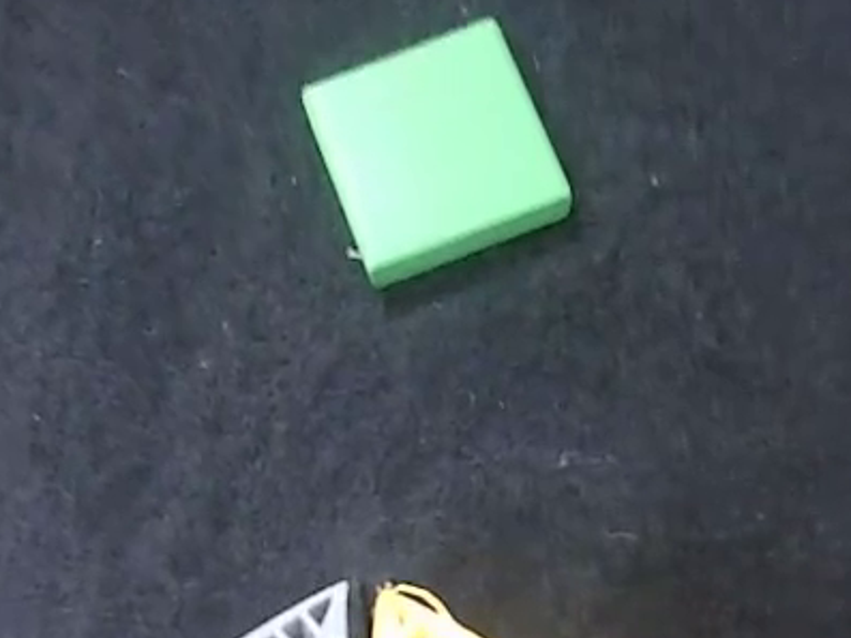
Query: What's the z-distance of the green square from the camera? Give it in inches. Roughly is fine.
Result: 6 in
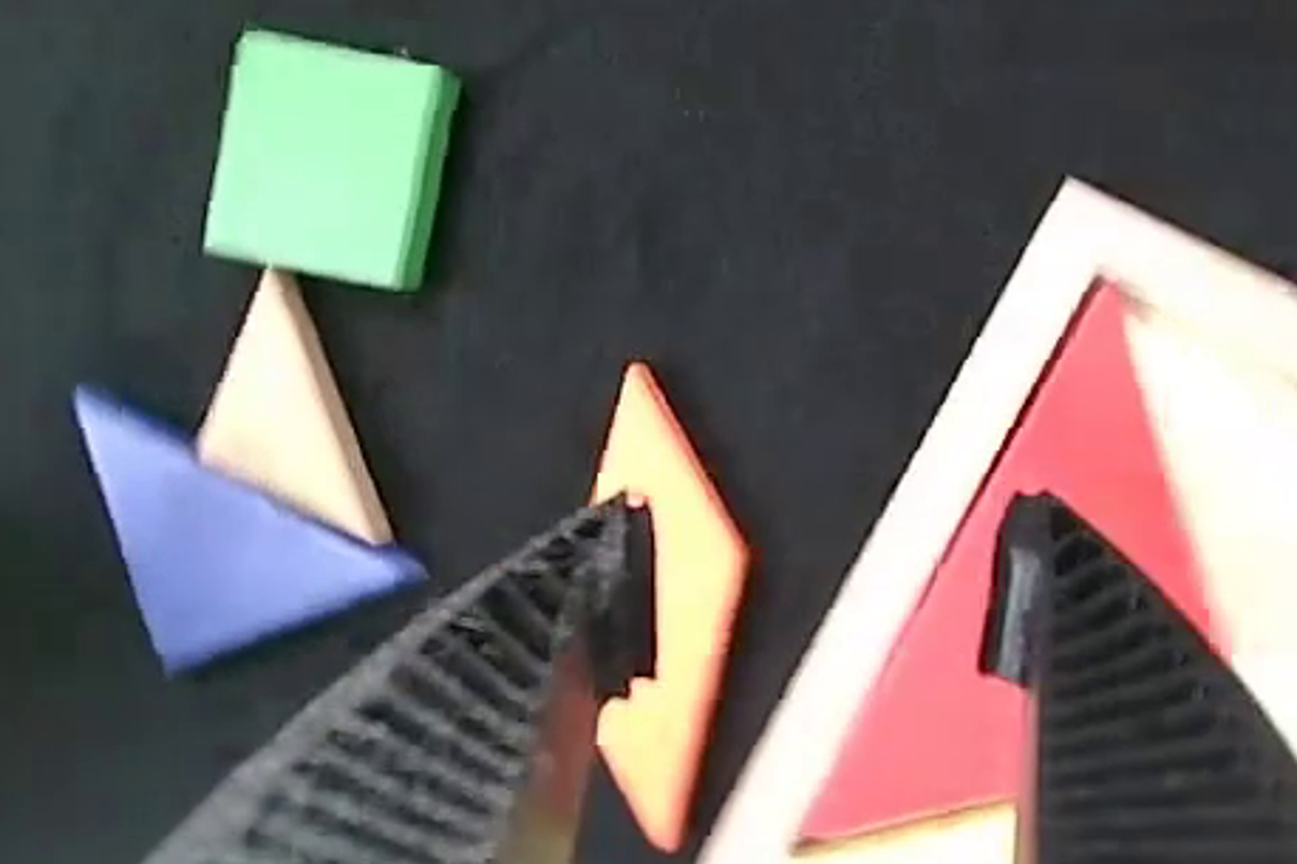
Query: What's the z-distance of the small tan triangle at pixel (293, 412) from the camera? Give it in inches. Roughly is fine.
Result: 8 in
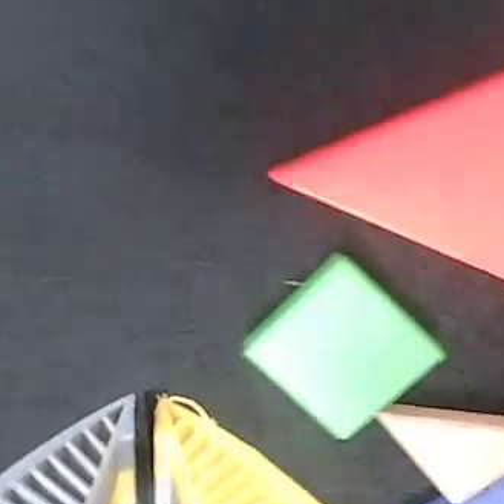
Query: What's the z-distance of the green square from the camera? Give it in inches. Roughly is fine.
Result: 7 in
